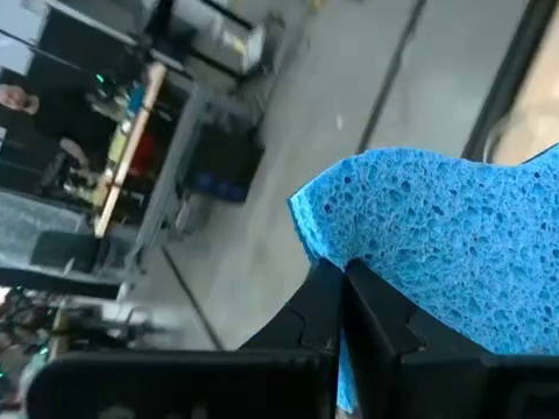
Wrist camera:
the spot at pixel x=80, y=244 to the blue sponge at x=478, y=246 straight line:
4.25m
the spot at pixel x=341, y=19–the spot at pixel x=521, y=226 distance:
2.79m
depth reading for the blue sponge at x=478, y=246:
0.12m
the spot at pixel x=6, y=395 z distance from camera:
3.39m
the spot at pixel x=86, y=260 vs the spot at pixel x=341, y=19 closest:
the spot at pixel x=341, y=19
